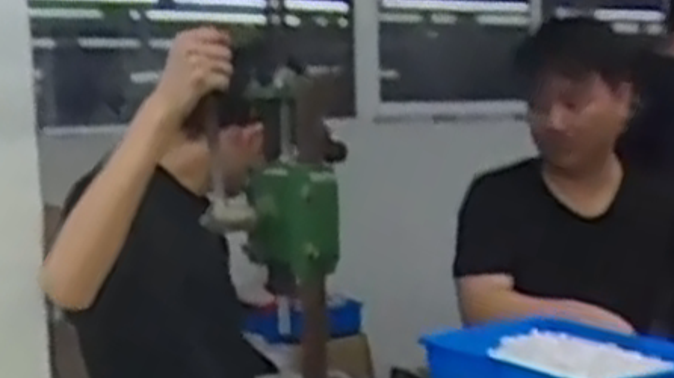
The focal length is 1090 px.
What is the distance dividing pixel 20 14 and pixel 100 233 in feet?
0.923

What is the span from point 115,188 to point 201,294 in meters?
0.359

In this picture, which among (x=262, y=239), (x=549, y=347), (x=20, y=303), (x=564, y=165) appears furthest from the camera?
(x=564, y=165)

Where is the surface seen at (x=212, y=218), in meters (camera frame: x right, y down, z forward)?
(-0.152, 0.036, 1.344)

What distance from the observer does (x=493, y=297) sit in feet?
5.654

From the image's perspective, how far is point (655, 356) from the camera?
4.756 ft

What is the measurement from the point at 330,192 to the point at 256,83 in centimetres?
20.4

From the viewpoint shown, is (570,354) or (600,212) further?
(600,212)

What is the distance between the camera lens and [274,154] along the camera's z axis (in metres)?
1.324

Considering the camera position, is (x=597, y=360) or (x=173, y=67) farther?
(x=597, y=360)

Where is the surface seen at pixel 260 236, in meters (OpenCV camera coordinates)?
(-0.089, 0.056, 1.283)

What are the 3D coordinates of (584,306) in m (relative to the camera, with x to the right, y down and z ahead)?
(0.384, 0.182, 1.679)

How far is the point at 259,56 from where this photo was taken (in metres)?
1.324

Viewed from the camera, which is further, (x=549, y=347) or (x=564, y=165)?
(x=564, y=165)

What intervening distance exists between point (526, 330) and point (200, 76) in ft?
2.307

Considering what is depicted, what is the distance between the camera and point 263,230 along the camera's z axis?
127.4cm

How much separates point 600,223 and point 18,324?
0.991 meters

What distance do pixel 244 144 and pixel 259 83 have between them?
0.292m

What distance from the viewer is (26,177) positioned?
1.405m

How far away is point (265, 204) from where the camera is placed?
4.152 ft

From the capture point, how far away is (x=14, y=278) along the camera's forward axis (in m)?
1.449

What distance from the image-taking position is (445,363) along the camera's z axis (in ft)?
5.178

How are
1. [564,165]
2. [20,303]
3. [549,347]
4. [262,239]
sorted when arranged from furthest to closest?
[564,165] > [549,347] > [20,303] > [262,239]
